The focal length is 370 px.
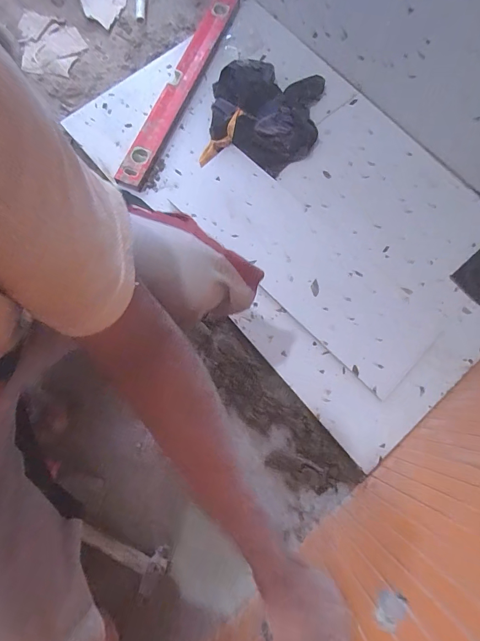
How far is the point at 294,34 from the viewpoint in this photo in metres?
0.887

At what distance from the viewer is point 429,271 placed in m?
0.785

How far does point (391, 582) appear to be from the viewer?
442 millimetres

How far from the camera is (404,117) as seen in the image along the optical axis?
0.845 m

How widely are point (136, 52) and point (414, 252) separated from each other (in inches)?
35.36

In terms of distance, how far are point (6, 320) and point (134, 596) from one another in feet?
2.081

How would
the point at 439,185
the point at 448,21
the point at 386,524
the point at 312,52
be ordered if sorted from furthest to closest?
1. the point at 312,52
2. the point at 439,185
3. the point at 448,21
4. the point at 386,524

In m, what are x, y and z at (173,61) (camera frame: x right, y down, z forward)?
(-0.167, -0.651, 0.881)

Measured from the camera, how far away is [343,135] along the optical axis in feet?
2.724

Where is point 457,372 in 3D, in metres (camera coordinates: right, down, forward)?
(0.425, 0.098, 0.744)

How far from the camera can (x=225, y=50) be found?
2.903 ft

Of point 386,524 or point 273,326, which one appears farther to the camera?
point 273,326

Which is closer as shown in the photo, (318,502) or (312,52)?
(318,502)

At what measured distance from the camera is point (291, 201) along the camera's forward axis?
80.5cm

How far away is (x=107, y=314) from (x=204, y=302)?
0.466ft

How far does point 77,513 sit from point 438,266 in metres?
0.779

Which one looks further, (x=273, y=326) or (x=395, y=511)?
(x=273, y=326)

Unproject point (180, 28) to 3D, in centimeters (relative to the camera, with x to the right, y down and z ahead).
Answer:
(-17.1, -84.1, 100.1)

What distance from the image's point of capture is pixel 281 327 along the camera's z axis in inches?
29.85

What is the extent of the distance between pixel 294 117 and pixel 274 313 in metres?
0.458

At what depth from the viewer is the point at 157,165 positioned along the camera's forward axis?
0.822 metres

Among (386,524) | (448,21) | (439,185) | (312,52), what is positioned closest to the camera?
(386,524)

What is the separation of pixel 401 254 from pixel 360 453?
16.27 inches
